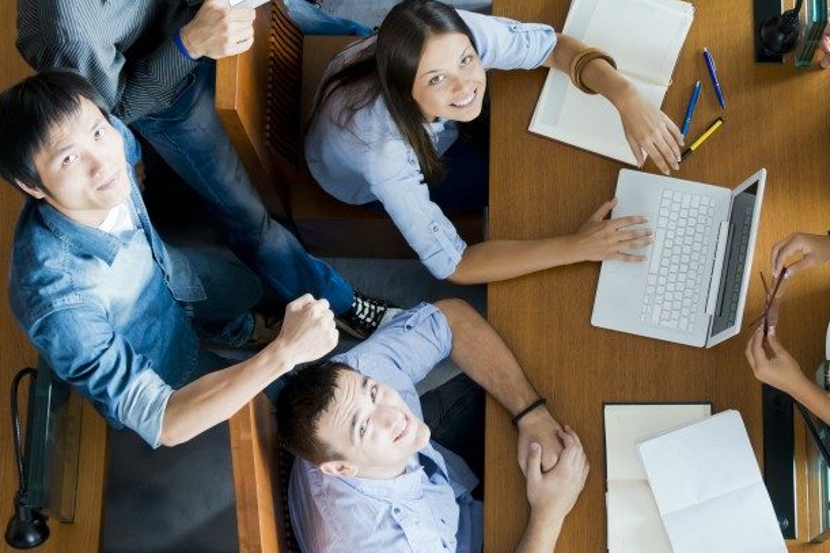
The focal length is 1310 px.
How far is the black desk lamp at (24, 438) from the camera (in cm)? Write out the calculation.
Edges: (28, 366), (27, 550)
True size ~ 33.3 cm
Size in pixels = sqrt((28 - 27)**2 + (550 - 366)**2) = 184 px
Distance from the camera = focal length * true size / size in pixels = 1310 * 33.3 / 184 = 237.1 cm
